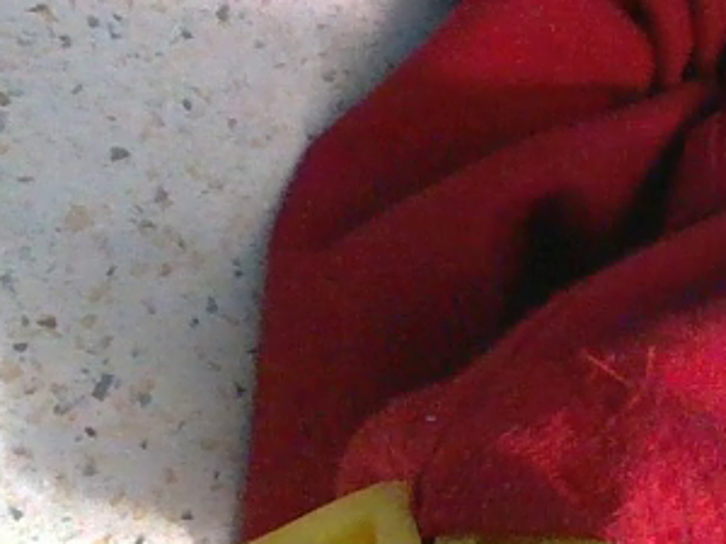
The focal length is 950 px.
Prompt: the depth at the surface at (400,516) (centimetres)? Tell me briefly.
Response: 8 centimetres from the camera.

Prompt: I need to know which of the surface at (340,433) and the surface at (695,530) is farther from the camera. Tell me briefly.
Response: The more distant is the surface at (340,433).

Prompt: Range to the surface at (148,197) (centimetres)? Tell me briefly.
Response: Somewhere near 15 centimetres.

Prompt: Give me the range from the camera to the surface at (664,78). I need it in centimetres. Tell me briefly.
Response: Roughly 18 centimetres.

